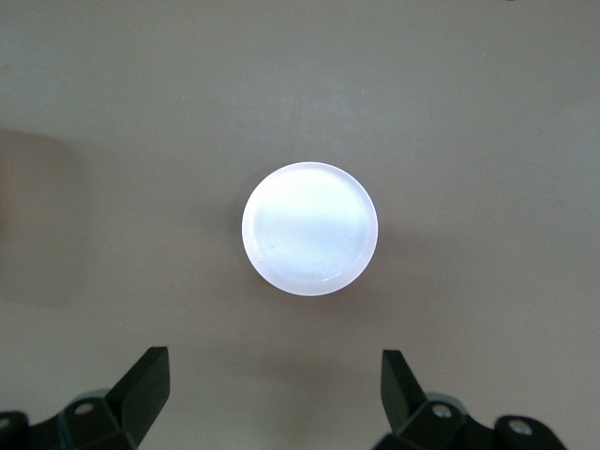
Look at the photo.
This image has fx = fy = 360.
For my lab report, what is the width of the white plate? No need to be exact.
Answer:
19 cm.
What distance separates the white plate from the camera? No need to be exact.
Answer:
51 cm.
